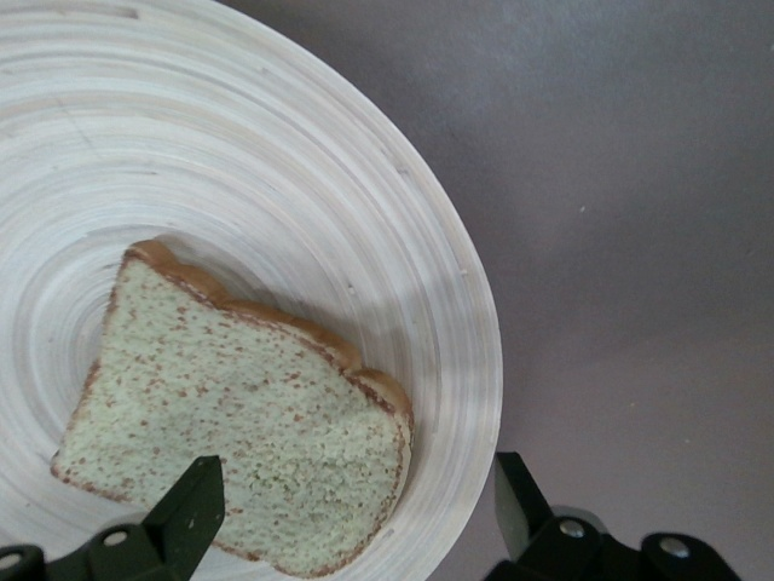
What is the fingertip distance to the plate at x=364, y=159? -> 10.6 cm.
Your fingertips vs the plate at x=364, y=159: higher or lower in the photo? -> Lower.
